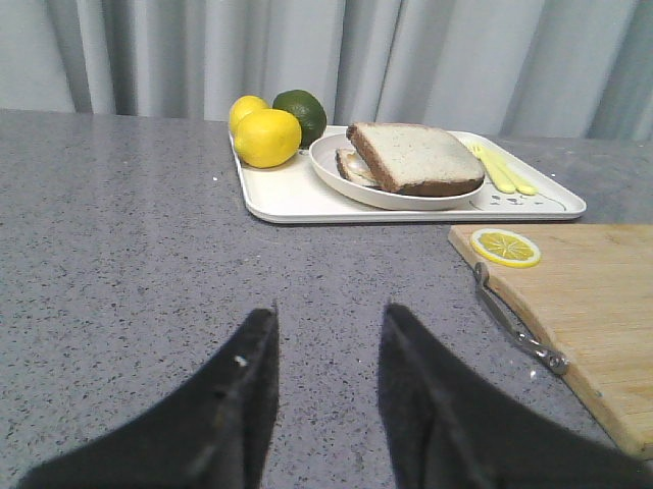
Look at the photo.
<question>ok so point (260, 419) and the grey stone countertop at (123, 256), which one is further away from the camera in this shot
Tell me briefly.</question>
<answer>The grey stone countertop at (123, 256), I'd say.</answer>
<question>how far between point (236, 218) and the grey stone countertop at (123, 256)
Report lengths in centimeters. Tell me briefly.</question>
<answer>Around 10.6 cm.</answer>
<question>Which one is less deep in the scene, point (636, 376) or point (458, 384)? Tell me briefly.</question>
<answer>Point (458, 384).</answer>
<question>what depth is point (201, 130) at
Report lengths in centimeters. Answer in a sentence.</question>
<answer>I'd say 65.1 cm.</answer>
<question>What depth would a depth sensor at the camera report for point (195, 388) in centimeters? Tell me briefly.</question>
<answer>7.9 cm or so.</answer>
<question>What is the distance between the camera and point (148, 113) in centimeters? Tell me briefly.</question>
<answer>Looks like 69.8 cm.</answer>
